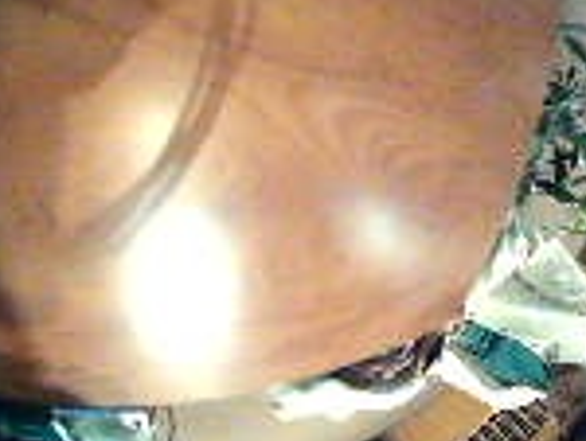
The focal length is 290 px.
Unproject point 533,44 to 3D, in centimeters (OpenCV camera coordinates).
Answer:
(29.7, -19.4, 24.6)

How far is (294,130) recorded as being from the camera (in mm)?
179

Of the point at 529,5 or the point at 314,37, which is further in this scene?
the point at 529,5

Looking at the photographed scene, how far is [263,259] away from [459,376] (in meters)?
0.970

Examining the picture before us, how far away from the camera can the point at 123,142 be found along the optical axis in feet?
0.462

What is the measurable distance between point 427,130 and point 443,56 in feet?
0.213

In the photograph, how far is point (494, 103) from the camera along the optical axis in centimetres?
25.5

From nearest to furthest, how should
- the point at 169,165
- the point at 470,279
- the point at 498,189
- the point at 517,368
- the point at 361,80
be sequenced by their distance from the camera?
the point at 169,165 < the point at 361,80 < the point at 498,189 < the point at 470,279 < the point at 517,368

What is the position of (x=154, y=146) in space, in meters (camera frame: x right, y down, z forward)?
(-0.077, -0.038, 0.149)

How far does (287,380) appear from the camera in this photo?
325 millimetres

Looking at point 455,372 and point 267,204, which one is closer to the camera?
point 267,204

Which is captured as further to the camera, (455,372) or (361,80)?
(455,372)

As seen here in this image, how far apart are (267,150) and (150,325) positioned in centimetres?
15.9

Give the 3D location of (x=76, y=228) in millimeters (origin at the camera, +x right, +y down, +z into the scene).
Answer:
(-128, 11, 152)

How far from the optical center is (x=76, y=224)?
5.96 inches

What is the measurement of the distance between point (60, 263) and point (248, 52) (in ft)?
0.575

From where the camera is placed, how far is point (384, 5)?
0.158 m

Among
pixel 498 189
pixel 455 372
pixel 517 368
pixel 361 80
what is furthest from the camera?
pixel 455 372

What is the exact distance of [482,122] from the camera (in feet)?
0.852

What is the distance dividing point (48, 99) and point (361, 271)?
27.2 cm

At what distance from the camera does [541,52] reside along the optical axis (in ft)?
0.854

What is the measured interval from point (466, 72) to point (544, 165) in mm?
1566

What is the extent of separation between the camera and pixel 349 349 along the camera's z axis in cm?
34.6
